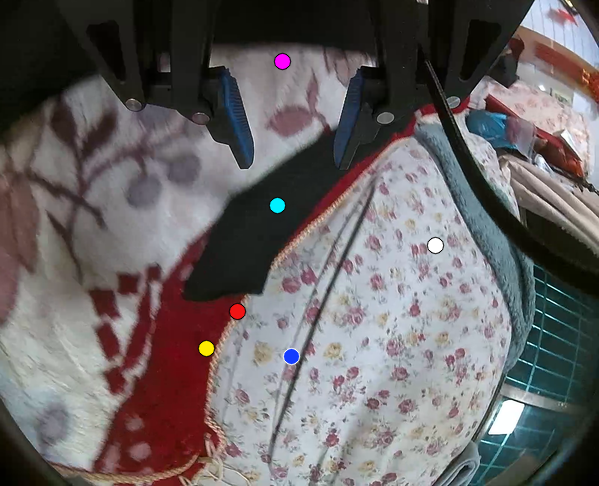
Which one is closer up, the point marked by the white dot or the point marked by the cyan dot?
point marked by the cyan dot
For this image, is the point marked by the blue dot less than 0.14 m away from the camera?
No
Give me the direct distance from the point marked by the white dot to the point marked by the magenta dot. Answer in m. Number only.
0.43
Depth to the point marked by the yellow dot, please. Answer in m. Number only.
0.22
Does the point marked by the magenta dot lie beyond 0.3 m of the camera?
No
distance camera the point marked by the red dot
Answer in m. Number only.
0.27
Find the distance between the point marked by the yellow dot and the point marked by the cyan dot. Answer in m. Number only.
0.18
